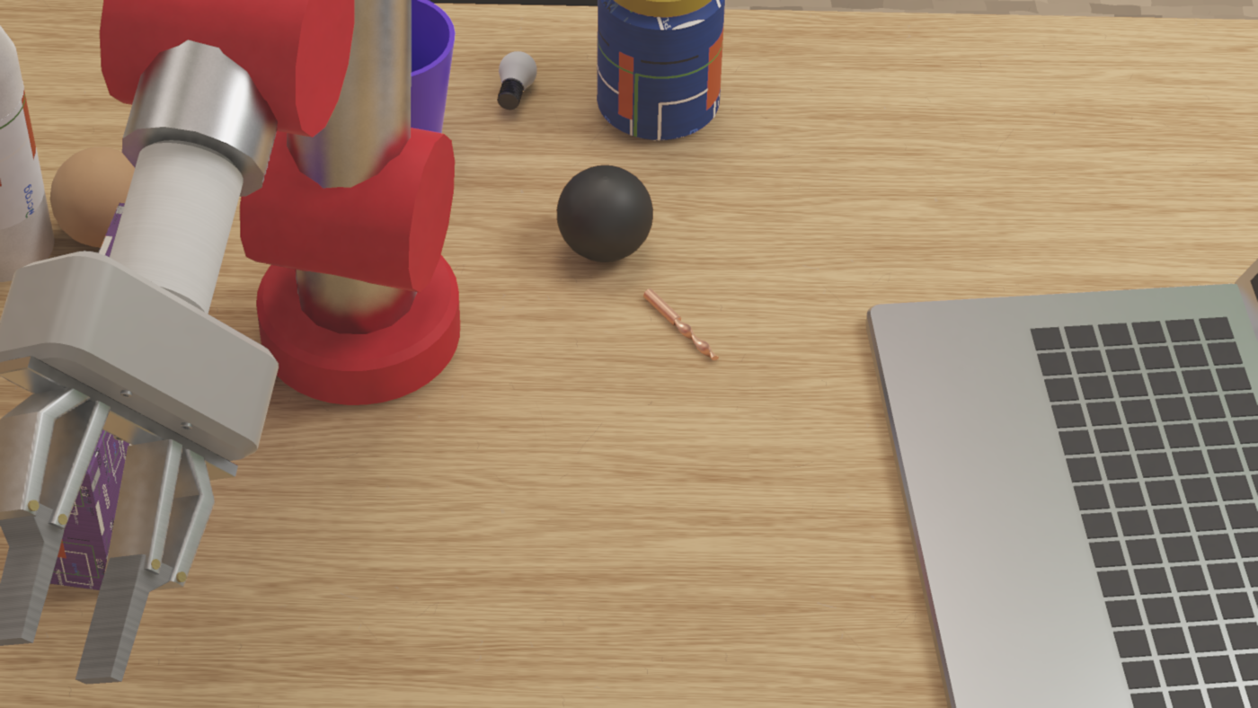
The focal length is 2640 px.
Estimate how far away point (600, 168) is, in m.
1.483
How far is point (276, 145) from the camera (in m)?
1.356
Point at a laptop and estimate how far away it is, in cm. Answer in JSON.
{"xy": [1082, 491], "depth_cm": 137.8}
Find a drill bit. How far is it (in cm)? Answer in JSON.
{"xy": [677, 322], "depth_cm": 146.8}
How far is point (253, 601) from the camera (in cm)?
133.7
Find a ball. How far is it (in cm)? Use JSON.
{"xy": [605, 213], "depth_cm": 146.7}
